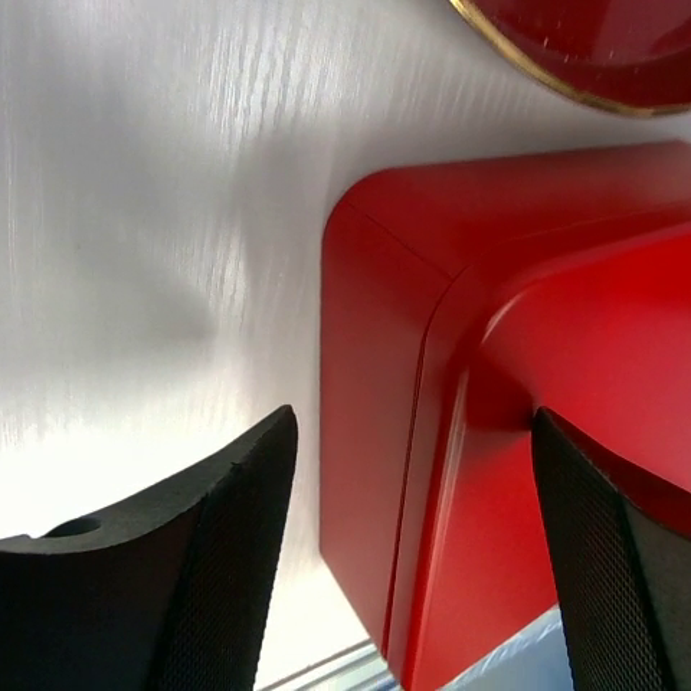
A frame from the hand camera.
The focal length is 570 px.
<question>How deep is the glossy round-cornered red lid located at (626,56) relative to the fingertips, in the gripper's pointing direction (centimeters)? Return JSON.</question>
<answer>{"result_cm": 11}</answer>
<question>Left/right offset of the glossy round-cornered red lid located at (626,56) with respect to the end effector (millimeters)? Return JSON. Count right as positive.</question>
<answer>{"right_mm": 70}</answer>
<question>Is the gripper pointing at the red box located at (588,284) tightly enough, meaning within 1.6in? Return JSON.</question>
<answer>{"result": false}</answer>
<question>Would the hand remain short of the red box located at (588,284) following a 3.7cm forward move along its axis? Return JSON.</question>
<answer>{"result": false}</answer>
